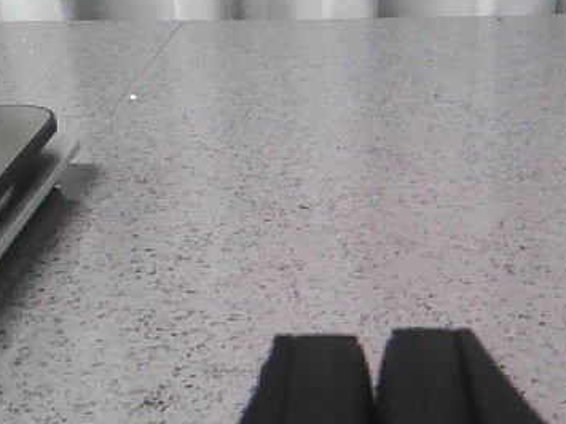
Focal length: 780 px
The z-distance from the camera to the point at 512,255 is 317 mm.
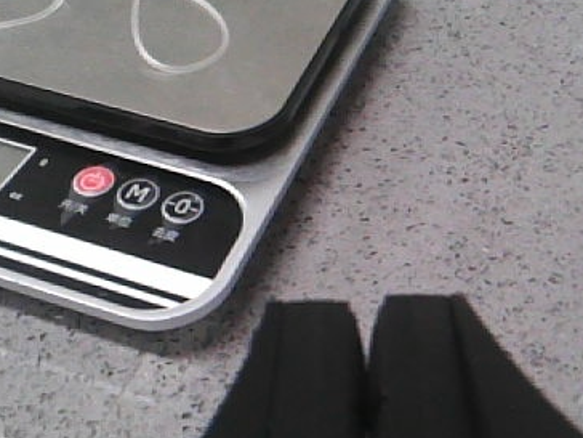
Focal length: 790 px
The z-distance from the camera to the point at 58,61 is 260 mm.
